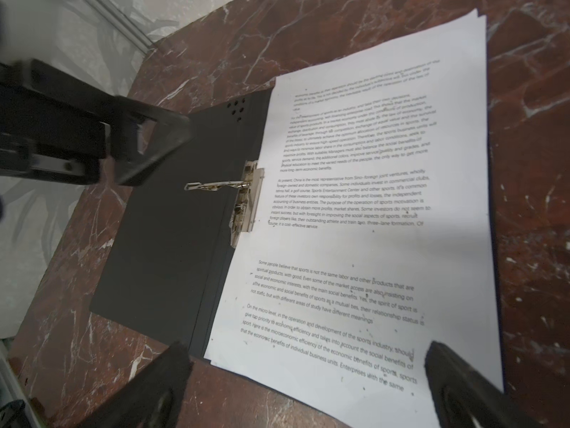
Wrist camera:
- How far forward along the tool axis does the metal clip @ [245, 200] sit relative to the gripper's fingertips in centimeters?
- Around 19.0 cm to go.
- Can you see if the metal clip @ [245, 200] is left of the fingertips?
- yes
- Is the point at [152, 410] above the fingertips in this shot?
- No.
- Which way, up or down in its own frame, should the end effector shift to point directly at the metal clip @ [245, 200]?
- It's down.
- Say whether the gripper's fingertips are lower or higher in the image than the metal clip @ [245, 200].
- The gripper's fingertips are lower in the image.
